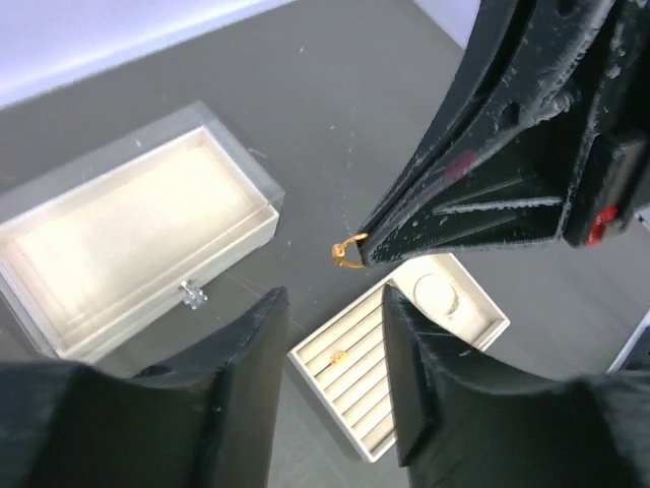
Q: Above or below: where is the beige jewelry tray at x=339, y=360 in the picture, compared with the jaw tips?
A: The beige jewelry tray at x=339, y=360 appears below the jaw tips in the picture.
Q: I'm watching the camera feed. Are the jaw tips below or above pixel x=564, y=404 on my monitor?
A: In the photo, the jaw tips are above pixel x=564, y=404.
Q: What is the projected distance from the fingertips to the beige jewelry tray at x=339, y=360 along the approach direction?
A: 93 mm along the approach axis.
